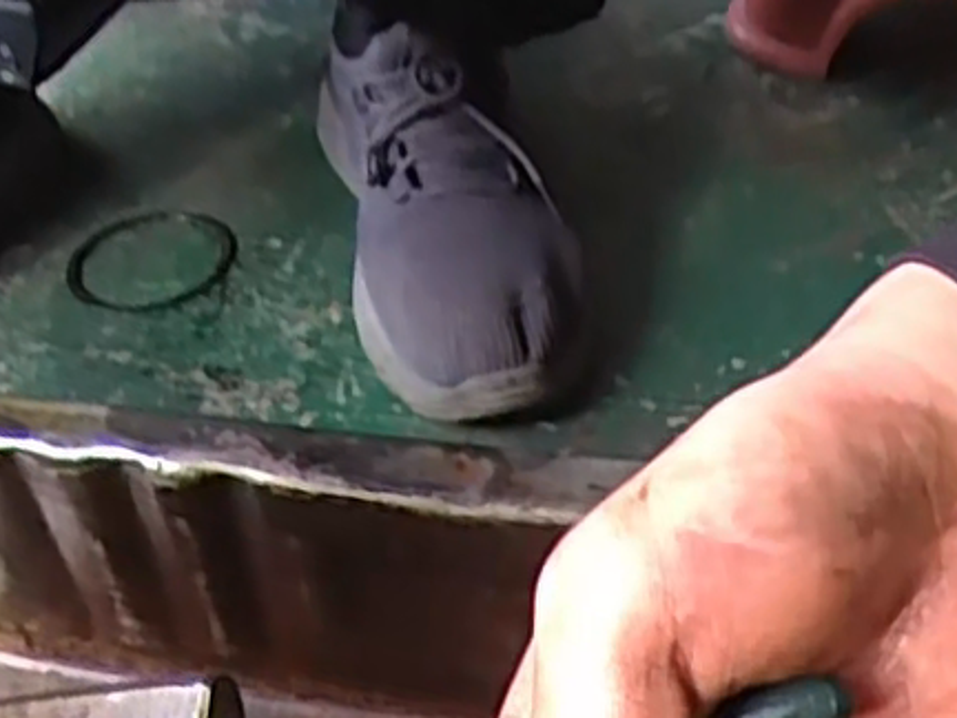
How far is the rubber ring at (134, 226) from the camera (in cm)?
60.9
